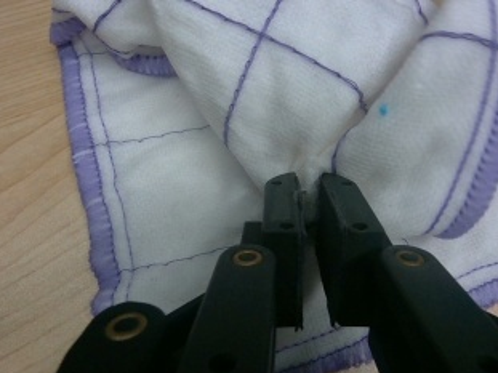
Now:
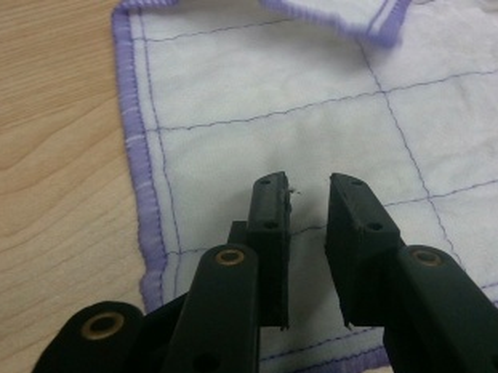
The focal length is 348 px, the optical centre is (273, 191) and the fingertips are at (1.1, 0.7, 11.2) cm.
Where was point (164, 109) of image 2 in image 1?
[113, 123]
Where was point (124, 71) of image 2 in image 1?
[71, 88]
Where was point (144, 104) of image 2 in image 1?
[93, 120]
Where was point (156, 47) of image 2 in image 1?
[101, 61]
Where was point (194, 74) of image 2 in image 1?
[143, 86]
